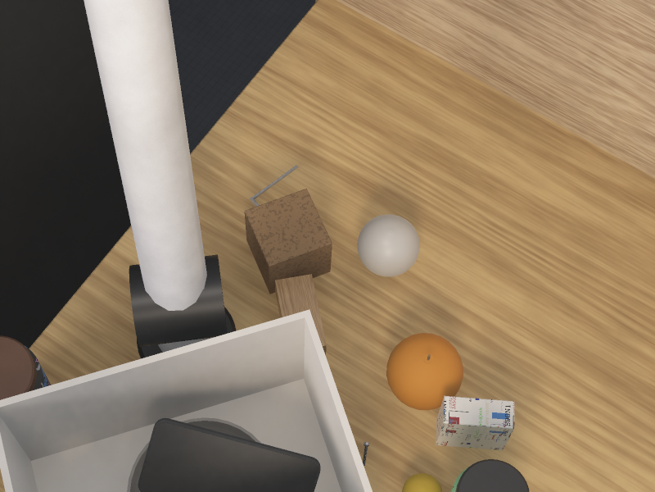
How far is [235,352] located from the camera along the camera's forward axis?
1.163 metres

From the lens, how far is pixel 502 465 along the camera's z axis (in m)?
1.111

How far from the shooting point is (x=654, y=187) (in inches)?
55.28

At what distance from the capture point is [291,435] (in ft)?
4.155

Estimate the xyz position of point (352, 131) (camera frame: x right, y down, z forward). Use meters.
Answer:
(0.029, -0.131, 1.426)

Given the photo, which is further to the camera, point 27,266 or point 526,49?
point 27,266

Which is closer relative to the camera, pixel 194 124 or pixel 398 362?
pixel 398 362

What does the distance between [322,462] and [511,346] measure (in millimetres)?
237

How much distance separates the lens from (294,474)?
1168 millimetres

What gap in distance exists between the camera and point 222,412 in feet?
4.182

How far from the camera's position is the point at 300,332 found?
3.846 ft

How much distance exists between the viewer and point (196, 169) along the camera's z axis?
139.9cm

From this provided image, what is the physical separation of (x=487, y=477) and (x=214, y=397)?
30.2 cm

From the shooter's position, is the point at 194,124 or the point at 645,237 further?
the point at 194,124

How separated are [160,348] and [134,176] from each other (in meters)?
0.307

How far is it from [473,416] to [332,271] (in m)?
0.242

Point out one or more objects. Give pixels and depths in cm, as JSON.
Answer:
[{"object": "hex key", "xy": [271, 184], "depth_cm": 138.9}, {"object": "ball", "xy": [388, 245], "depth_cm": 129.4}]

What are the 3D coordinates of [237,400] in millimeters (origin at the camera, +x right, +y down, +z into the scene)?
(-93, 159, 1281)
